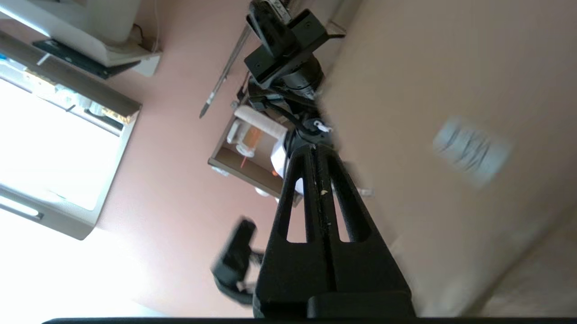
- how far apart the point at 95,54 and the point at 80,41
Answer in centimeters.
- 5.3 centimeters
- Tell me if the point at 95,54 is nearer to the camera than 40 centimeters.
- no
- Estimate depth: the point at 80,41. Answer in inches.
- 37.6 inches
